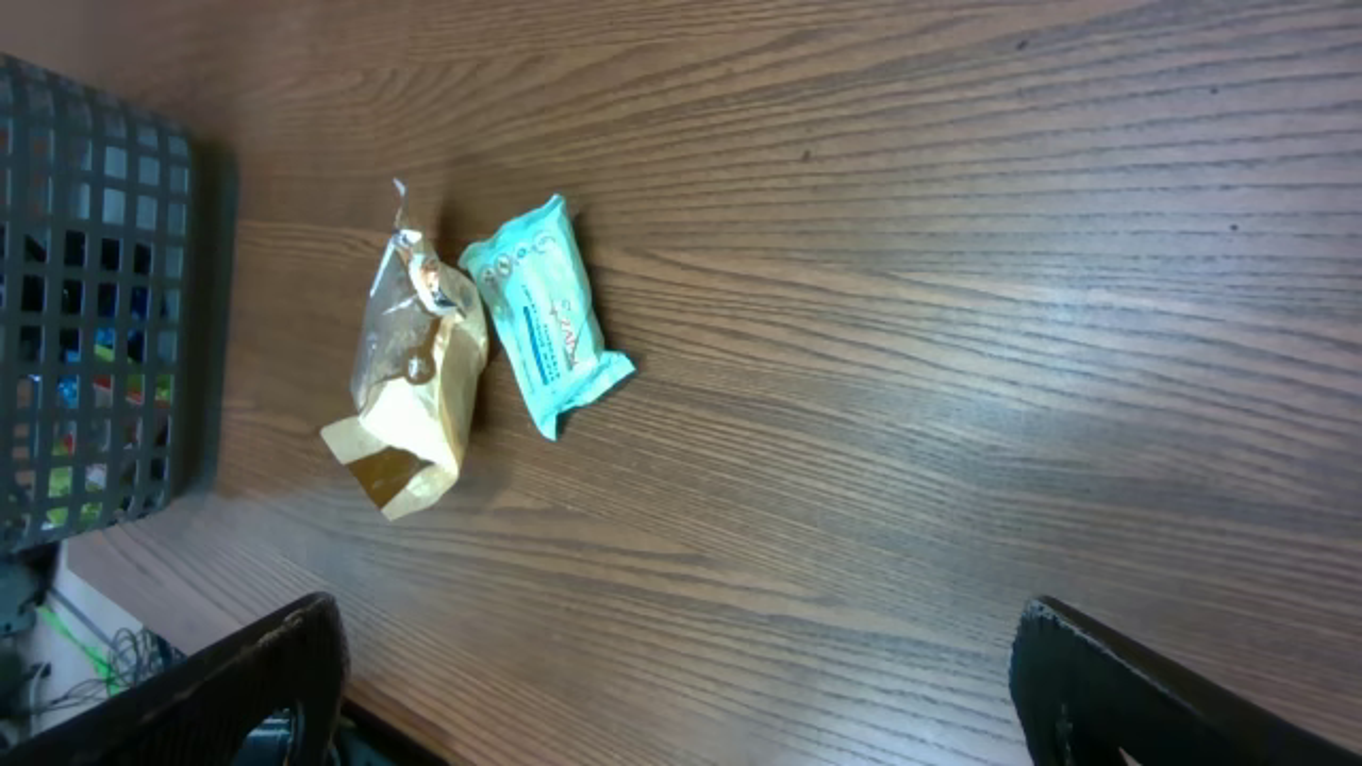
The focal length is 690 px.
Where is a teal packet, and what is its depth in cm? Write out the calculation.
Position in the image: (522, 264)
Edge pixels: (507, 223), (590, 400)
Size in the image = √((590 - 507)² + (400 - 223)²) = 195 px
Physical size ≈ 11.9 cm
Distance = focal length × physical size / size in the image = 690 × 11.9 / 195 = 42.1 cm
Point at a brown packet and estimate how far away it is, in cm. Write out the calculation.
Position in the image: (399, 445)
Edge pixels: (359, 340), (478, 374)
Size in the image = √((478 - 359)² + (374 - 340)²) = 124 px
Physical size ≈ 7.2 cm
Distance = focal length × physical size / size in the image = 690 × 7.2 / 124 = 40.1 cm
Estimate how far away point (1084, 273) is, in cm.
29.2
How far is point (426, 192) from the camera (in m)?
0.499
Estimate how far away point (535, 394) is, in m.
0.417
